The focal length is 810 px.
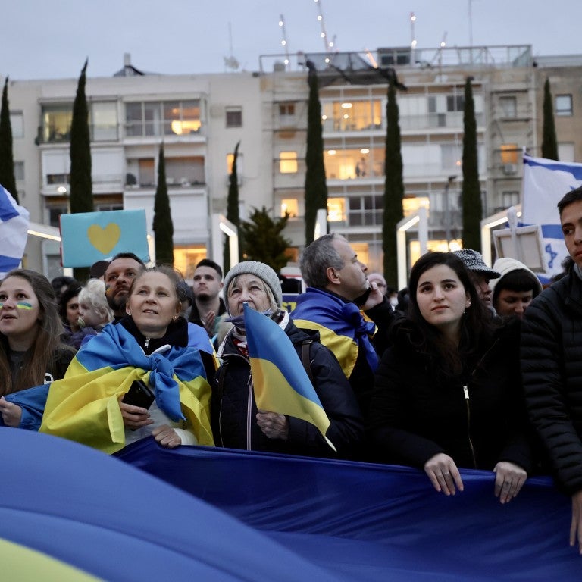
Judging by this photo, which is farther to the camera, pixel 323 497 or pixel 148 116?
pixel 148 116

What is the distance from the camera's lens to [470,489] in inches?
113

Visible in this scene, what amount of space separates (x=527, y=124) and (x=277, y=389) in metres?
45.2

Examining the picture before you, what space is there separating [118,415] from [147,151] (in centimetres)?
4350

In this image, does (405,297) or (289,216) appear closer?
(405,297)

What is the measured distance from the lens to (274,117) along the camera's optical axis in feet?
149

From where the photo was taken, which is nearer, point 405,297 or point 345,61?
point 405,297

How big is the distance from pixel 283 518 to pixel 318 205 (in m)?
38.9

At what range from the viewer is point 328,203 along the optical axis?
4556cm

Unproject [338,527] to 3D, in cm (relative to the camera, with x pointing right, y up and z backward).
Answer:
(17, -83, -284)

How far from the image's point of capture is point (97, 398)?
10.7 feet

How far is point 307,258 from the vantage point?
4.51 m

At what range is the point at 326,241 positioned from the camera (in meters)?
4.53

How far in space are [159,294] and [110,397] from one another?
2.62 ft

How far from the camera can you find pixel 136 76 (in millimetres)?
46188

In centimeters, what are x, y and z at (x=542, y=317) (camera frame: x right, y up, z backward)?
(94, -10, -301)

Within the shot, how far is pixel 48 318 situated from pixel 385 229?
3649 cm

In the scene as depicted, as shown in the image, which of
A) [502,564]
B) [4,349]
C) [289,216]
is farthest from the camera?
[289,216]

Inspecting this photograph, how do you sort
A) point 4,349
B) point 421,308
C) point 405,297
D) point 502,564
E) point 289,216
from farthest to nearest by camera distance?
point 289,216 > point 405,297 > point 4,349 > point 421,308 > point 502,564

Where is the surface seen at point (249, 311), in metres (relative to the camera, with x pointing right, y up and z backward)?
(-0.14, -0.07, -2.75)

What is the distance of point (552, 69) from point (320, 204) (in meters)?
16.0

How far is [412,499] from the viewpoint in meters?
2.92

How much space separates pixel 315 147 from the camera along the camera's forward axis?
42.0m
